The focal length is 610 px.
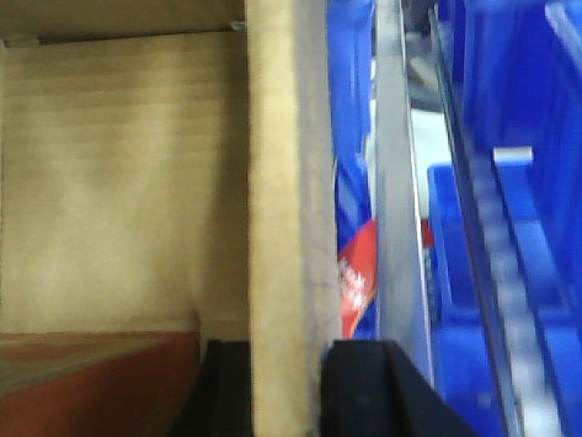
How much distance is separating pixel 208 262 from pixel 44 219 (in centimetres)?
7.9

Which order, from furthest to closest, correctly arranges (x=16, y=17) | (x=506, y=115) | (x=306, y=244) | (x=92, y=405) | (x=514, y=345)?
(x=506, y=115) → (x=514, y=345) → (x=16, y=17) → (x=92, y=405) → (x=306, y=244)

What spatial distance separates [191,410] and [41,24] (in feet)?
0.77

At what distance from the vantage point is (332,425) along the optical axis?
0.09m

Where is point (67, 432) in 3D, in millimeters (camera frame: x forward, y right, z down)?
(156, -56, 54)

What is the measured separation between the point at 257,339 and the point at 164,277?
0.20 m

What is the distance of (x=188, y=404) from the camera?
93mm

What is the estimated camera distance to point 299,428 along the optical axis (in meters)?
0.08

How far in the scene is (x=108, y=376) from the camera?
0.19 metres

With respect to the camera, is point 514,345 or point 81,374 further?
point 514,345

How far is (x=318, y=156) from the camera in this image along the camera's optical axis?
107mm

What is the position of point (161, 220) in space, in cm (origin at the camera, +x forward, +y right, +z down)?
(27.6, -5.8, 0.1)

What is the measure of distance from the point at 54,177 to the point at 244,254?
0.311 ft

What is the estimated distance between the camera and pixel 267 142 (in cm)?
8.5

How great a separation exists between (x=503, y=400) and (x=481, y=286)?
0.11 meters

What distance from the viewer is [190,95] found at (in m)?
0.28

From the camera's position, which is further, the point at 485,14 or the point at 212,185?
the point at 485,14

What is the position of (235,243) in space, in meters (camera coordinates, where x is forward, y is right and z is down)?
(0.275, -0.025, 0.011)

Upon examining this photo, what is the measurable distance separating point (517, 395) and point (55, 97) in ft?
1.20

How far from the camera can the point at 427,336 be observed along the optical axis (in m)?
0.48

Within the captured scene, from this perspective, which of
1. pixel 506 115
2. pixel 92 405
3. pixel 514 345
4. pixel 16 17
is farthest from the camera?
pixel 506 115

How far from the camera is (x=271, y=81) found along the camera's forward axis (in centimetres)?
8.7
